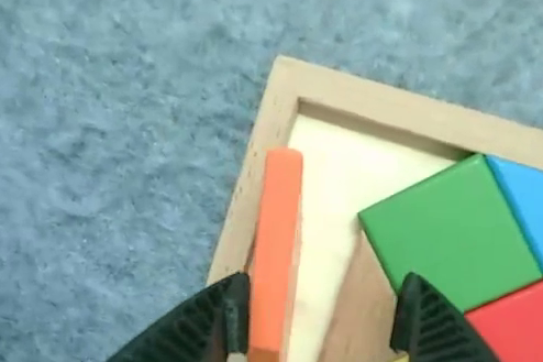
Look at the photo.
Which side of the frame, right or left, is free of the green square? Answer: left
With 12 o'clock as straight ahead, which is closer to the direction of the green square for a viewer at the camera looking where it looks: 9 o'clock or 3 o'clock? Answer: 3 o'clock
